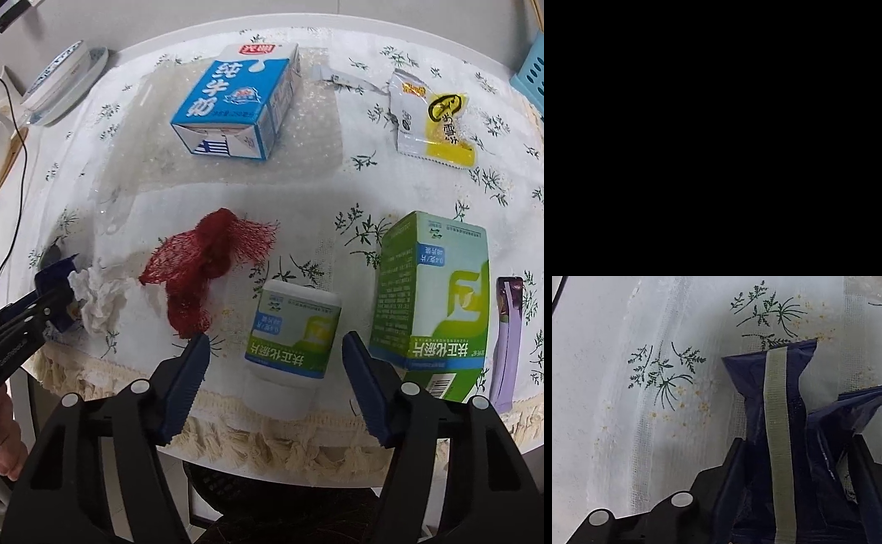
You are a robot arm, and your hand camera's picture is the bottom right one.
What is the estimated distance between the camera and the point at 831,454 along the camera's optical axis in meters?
0.102

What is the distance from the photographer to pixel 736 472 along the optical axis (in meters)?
0.100

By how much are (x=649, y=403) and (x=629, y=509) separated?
54 millimetres

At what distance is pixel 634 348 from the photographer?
0.152m

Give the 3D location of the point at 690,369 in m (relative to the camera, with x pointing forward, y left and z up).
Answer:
(0.145, 0.014, 0.020)

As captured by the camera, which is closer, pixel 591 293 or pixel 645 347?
pixel 645 347

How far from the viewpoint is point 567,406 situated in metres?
0.161

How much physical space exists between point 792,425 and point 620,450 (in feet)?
0.290

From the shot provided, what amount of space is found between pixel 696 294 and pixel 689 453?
0.278 ft

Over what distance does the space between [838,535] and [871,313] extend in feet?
0.383

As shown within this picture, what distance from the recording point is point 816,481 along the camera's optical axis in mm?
102

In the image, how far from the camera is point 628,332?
154 mm

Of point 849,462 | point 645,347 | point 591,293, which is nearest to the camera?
point 849,462

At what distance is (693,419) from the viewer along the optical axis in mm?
140

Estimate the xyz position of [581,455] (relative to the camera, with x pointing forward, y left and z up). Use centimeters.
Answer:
(15.2, 8.0, -2.7)

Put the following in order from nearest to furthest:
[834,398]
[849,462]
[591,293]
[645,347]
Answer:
[849,462]
[834,398]
[645,347]
[591,293]

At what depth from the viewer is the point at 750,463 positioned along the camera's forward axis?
11.6 centimetres

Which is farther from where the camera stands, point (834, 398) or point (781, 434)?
point (834, 398)

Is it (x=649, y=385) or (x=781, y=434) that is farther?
(x=649, y=385)

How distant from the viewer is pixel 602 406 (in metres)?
0.149

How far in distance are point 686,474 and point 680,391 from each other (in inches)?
1.60

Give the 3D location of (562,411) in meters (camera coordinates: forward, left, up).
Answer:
(0.161, 0.097, -0.003)

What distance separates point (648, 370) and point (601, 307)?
0.215ft
